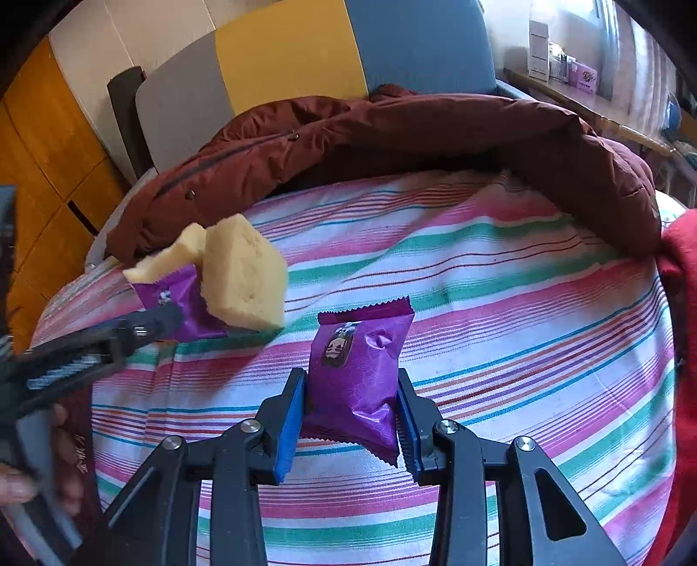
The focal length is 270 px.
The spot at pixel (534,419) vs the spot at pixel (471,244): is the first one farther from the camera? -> No.
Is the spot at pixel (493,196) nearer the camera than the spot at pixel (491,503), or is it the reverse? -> The spot at pixel (491,503).
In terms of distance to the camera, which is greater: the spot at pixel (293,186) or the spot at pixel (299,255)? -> The spot at pixel (293,186).
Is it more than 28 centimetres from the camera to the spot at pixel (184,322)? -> No.
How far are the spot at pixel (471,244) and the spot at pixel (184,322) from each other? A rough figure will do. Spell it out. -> Twenty-one centimetres.
